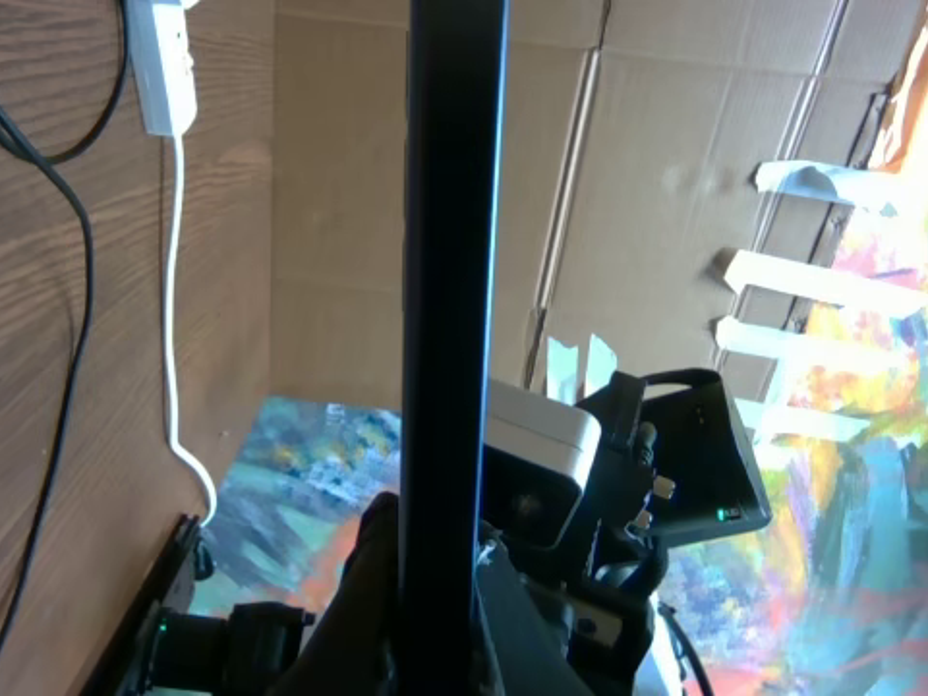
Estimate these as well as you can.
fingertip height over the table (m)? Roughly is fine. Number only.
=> 0.23
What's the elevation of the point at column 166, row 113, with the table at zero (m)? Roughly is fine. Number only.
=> 0.02
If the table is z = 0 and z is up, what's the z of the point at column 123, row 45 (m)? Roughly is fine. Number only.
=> 0.00
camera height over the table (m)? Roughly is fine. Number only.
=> 0.23
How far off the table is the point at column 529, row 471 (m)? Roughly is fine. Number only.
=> 0.26
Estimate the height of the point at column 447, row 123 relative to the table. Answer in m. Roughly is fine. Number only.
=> 0.23
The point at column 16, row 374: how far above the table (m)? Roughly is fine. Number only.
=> 0.00
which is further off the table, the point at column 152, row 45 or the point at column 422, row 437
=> point at column 422, row 437
